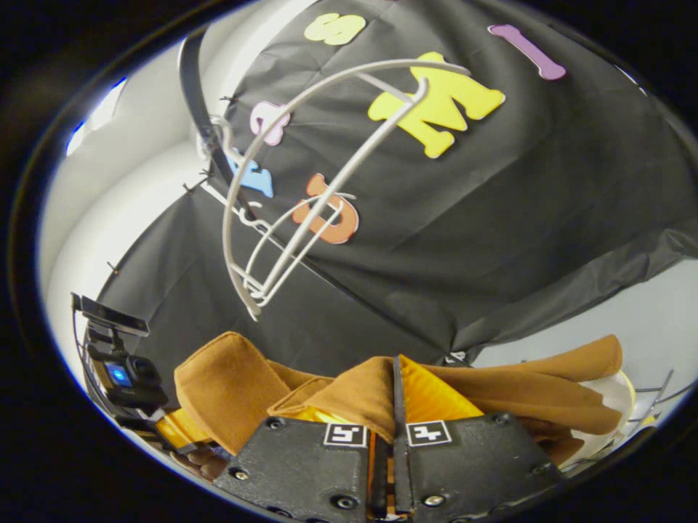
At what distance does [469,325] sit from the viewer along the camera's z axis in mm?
1063

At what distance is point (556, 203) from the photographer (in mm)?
521

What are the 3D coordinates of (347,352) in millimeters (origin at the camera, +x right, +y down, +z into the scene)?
(-23, 546, 1156)

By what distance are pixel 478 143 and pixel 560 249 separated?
56.3cm

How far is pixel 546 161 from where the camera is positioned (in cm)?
45.3

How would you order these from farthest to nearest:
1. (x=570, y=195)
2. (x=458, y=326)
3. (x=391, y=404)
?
1. (x=458, y=326)
2. (x=570, y=195)
3. (x=391, y=404)

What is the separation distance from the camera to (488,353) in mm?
1057

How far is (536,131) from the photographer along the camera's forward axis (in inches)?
15.91

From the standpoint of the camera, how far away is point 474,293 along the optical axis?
0.905 metres

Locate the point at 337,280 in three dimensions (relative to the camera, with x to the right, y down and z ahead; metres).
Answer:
(-0.055, 0.097, 1.043)

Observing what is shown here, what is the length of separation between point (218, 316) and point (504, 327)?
64.59 inches

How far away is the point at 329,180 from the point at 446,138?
0.443 meters

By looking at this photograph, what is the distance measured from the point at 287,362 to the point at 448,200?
1.279m

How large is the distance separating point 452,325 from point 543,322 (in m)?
0.495

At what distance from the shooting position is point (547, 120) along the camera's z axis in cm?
35.9

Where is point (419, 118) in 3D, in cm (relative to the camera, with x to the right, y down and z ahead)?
(18.5, -48.4, 54.4)

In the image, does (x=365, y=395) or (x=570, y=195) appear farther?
(x=570, y=195)

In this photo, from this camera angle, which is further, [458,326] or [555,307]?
[458,326]

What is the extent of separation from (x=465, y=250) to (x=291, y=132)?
83.0 centimetres

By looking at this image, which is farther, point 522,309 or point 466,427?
point 522,309

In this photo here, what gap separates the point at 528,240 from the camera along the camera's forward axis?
2.129 feet

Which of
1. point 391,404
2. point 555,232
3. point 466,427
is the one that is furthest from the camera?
point 555,232

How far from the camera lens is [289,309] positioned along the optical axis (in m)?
1.108
